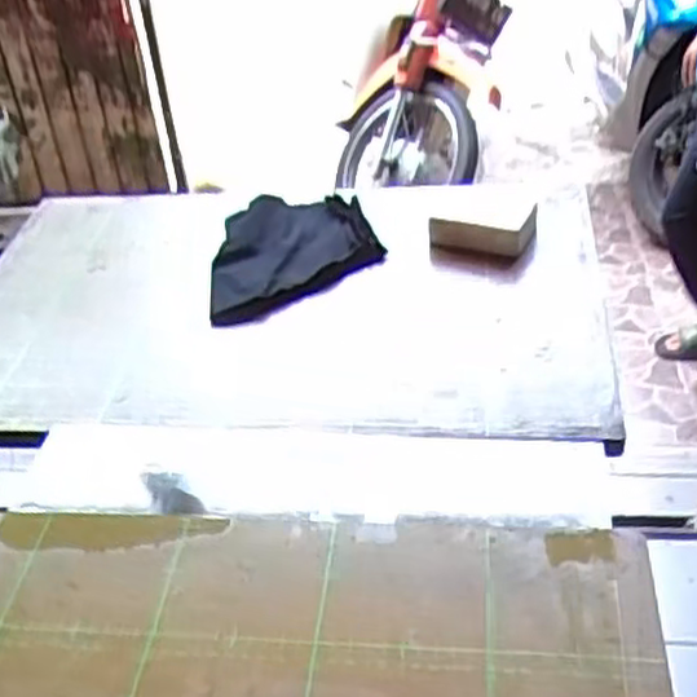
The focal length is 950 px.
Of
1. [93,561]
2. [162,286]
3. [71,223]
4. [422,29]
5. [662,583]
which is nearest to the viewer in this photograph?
[93,561]

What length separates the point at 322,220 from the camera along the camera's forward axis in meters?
0.947

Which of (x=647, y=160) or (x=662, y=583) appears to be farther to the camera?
(x=647, y=160)

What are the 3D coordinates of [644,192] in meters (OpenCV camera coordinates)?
(0.834, -0.440, 2.733)

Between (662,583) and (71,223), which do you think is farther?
(662,583)

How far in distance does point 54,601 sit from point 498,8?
8.017ft

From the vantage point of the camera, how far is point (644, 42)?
2.496 metres

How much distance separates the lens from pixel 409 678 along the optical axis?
535mm

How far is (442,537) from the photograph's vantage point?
61.7 cm

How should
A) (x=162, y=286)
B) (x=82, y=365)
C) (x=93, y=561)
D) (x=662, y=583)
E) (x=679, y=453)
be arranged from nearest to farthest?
(x=93, y=561)
(x=82, y=365)
(x=162, y=286)
(x=662, y=583)
(x=679, y=453)

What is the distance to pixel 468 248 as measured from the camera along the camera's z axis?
0.902 metres

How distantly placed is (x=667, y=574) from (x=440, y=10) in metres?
1.586

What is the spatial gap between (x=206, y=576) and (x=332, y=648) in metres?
0.104

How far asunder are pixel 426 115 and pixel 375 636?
240.1cm

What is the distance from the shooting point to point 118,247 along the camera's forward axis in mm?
973

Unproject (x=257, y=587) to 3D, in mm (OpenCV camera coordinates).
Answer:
(-57, 151, 595)

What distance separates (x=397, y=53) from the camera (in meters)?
2.751

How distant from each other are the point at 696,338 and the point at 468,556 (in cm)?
188.0

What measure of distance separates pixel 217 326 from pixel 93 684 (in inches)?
14.70

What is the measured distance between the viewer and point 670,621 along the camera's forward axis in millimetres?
1619

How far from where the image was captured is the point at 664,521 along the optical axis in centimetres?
185.8

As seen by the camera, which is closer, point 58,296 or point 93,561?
point 93,561

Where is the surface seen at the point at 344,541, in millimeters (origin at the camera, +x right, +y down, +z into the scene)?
(-3, 127, 621)
